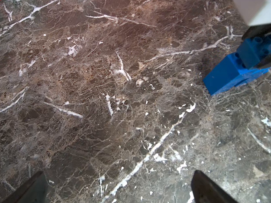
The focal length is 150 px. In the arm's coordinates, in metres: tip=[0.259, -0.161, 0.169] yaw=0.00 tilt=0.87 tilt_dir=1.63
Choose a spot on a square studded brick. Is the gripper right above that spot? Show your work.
Square studded brick: pixel (253, 52)
Spot straight below the gripper: (125, 168)
Error right in the image ≈ 0.154 m
Error up in the image ≈ 0.117 m
Image right, in the arm's axes = (cos(yaw), sin(yaw)) = (cos(0.00), sin(0.00)) = (1.000, 0.000)
Image up, in the arm's axes = (-sin(yaw), cos(yaw)) = (0.000, 1.000)
Move = error right × image right + error up × image up = 0.154 × (1.000, 0.000) + 0.117 × (0.000, 1.000) = (0.154, 0.117) m
Goal = tip + move = (0.259, -0.161) + (0.154, 0.117) = (0.413, -0.044) m
Distance to move = √(0.154² + 0.117²) = 0.193 m
Lined up (within 0.02 m)? 0.193 ≥ 0.02, so no
